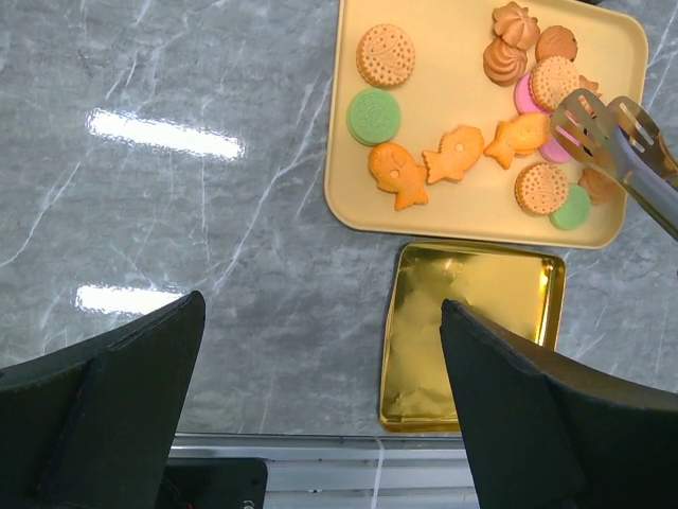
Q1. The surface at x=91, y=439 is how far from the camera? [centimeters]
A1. 8.3 cm

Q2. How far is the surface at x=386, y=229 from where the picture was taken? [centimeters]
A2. 34.9 cm

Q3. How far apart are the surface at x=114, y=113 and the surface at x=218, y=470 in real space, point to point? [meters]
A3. 0.290 m

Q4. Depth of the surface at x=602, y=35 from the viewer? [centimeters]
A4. 39.0 cm

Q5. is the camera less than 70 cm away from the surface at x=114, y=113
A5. yes

